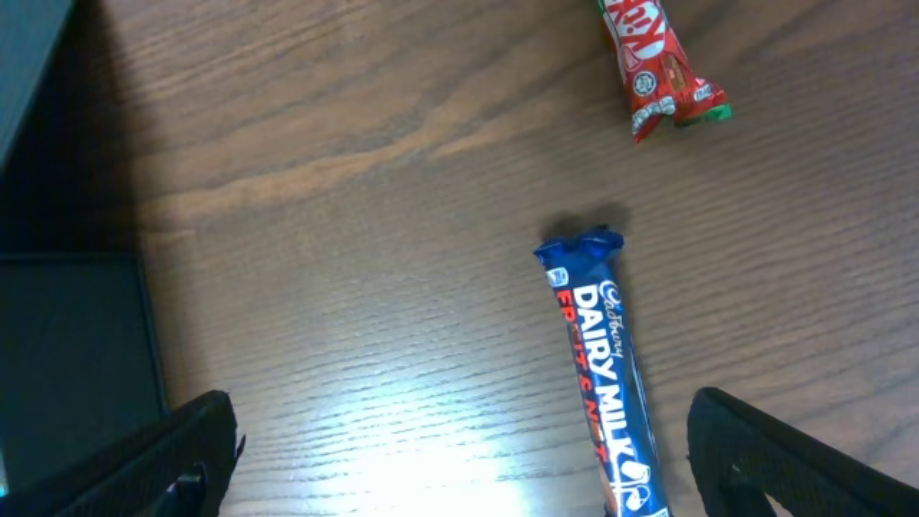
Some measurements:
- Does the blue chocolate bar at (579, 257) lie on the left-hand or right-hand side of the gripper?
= right
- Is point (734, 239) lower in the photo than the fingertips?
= no
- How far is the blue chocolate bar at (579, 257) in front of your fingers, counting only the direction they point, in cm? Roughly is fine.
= 11
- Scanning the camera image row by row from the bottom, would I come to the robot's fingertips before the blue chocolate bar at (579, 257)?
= yes
